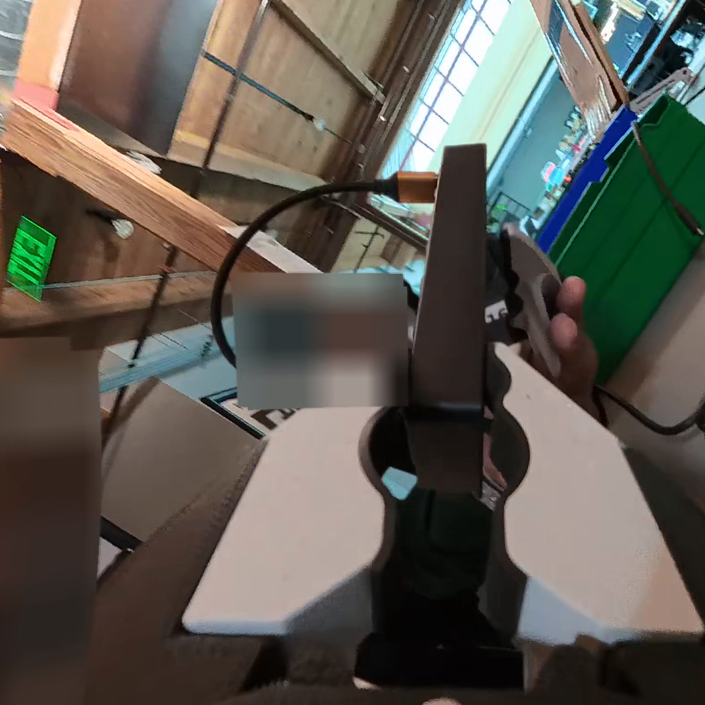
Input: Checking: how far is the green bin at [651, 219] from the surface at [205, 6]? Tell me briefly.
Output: About 2370 mm, straight-line.
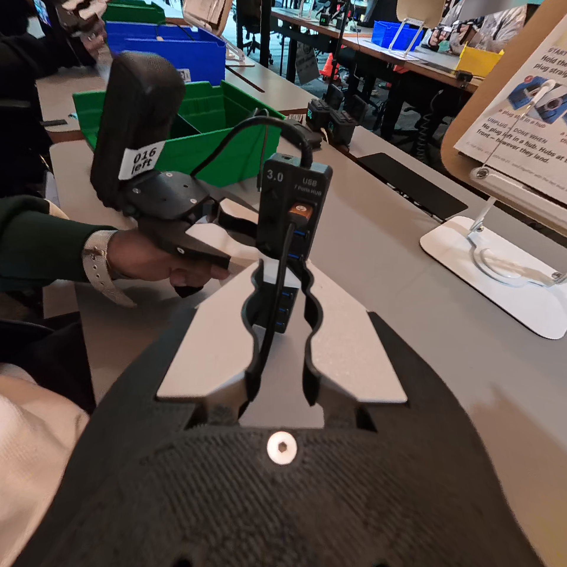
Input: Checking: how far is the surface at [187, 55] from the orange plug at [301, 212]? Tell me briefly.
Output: About 831 mm, straight-line.
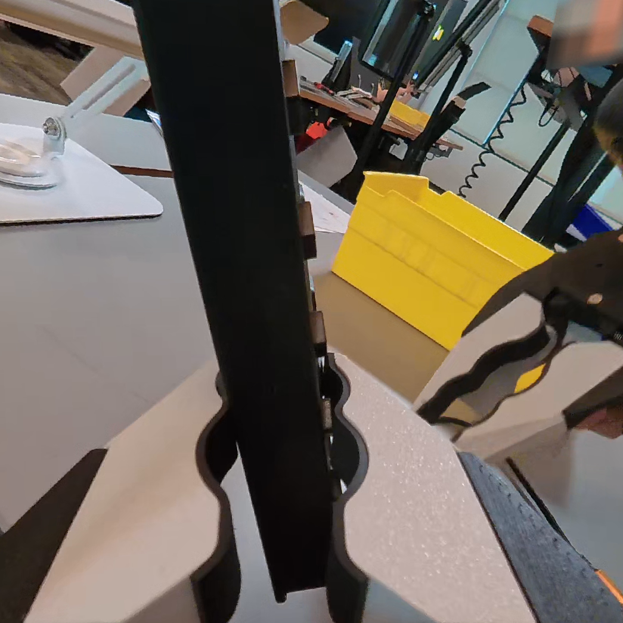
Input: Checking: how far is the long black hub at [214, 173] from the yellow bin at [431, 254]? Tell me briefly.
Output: About 409 mm, straight-line.
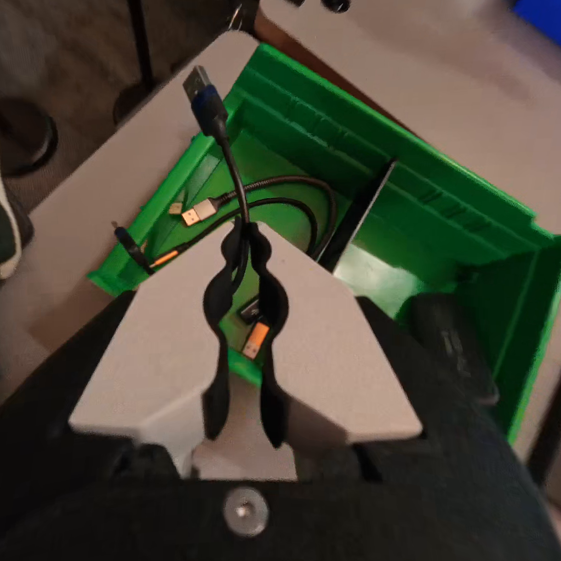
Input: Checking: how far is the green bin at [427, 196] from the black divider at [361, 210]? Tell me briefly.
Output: About 63 mm, straight-line.
